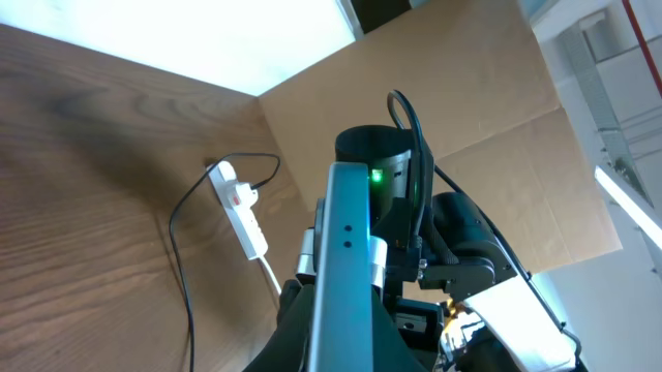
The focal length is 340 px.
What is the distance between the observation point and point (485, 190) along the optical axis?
93.6cm

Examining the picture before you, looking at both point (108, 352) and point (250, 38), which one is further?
point (250, 38)

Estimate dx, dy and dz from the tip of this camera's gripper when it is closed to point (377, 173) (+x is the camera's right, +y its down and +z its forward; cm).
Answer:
(3.0, -4.3, 13.1)

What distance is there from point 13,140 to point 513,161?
999 mm

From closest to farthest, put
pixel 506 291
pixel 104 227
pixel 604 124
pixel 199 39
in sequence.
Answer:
pixel 506 291
pixel 104 227
pixel 199 39
pixel 604 124

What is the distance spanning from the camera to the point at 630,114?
3007mm

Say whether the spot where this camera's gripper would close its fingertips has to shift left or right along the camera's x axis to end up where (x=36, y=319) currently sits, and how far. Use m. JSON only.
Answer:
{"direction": "left", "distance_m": 0.276}

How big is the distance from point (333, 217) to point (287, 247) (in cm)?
79.7

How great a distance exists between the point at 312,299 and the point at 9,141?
0.44 m

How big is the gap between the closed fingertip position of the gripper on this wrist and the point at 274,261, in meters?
0.71

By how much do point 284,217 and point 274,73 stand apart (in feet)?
1.37

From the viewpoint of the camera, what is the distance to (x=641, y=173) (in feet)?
9.96

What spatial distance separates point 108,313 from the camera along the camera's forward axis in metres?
0.37

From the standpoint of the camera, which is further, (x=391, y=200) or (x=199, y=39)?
(x=199, y=39)

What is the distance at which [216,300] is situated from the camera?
546 millimetres

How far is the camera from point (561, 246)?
901 millimetres

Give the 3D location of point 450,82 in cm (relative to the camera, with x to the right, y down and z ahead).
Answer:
(32.1, -28.8, 92.2)

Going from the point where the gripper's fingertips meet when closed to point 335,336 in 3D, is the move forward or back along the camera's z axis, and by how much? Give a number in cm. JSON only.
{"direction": "back", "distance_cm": 2.8}

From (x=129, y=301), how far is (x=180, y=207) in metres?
0.18

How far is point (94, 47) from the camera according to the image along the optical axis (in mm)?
512

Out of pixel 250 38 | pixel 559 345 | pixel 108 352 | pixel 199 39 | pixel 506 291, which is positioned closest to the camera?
pixel 506 291

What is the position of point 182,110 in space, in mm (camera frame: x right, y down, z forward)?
(-305, -155, 676)

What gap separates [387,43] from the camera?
956 millimetres

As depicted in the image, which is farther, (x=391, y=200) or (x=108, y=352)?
(x=108, y=352)

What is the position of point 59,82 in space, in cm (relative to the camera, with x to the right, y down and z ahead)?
(-35.8, -13.7, 43.5)

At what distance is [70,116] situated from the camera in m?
0.43

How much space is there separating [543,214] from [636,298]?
3.54m
